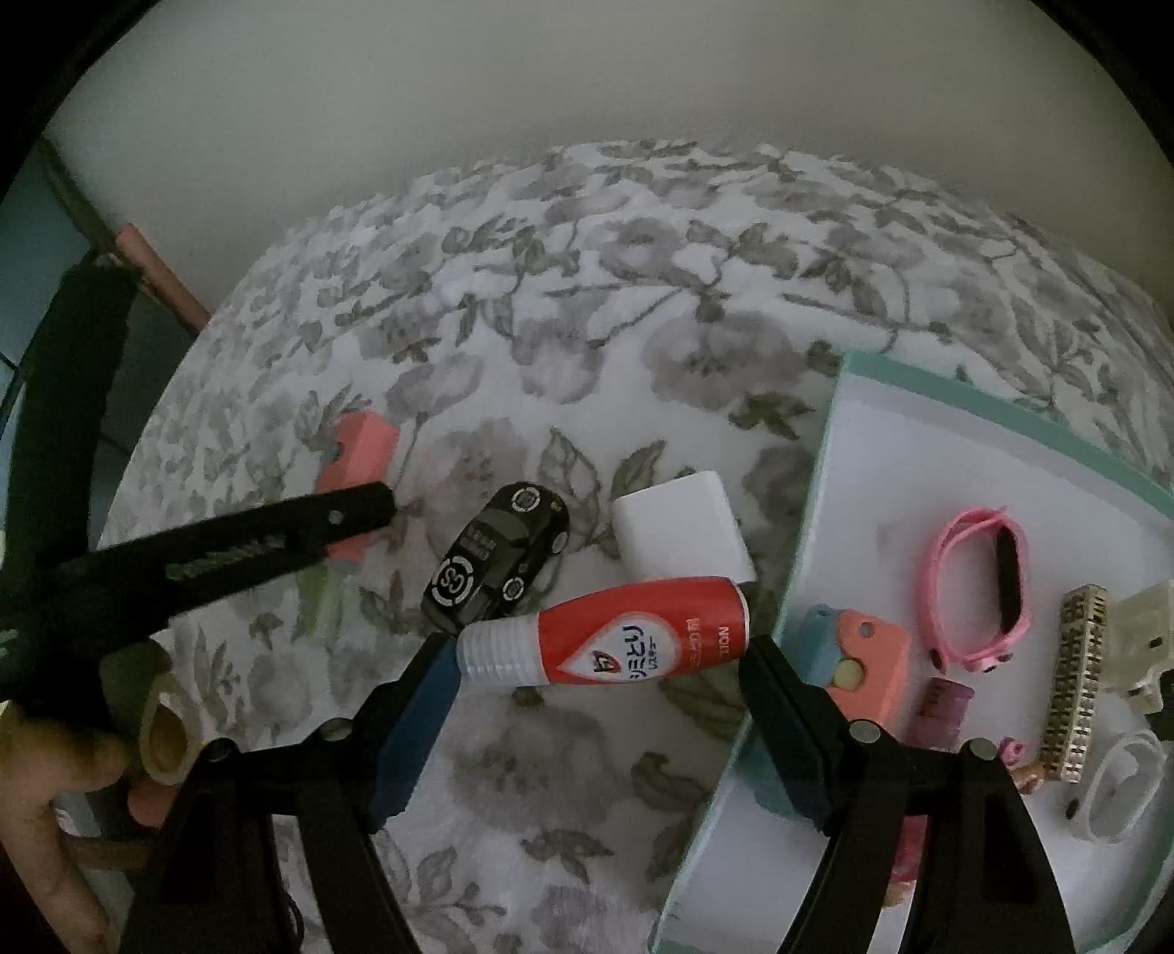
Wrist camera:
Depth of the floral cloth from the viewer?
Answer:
Looks like 220 millimetres.
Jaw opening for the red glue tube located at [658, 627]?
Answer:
roughly 22 millimetres
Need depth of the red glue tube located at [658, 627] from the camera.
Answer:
The camera is 103 millimetres from the red glue tube located at [658, 627].
